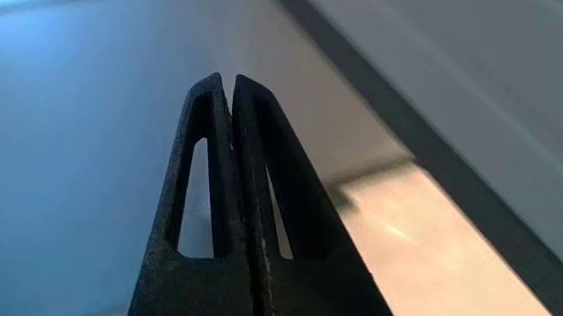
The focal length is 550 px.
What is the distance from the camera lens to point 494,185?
28.2 cm

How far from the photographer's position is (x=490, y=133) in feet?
0.907

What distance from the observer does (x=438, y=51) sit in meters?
0.290

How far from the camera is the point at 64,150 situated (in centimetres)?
56.8

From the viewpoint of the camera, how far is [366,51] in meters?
0.338

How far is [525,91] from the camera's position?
0.254 metres

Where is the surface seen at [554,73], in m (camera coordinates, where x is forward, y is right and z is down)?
(0.241, 0.110, -0.035)

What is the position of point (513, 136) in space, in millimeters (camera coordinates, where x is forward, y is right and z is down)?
(266, 103, -10)

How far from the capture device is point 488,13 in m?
0.260

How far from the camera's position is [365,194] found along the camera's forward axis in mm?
1358

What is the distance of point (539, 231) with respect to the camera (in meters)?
0.267
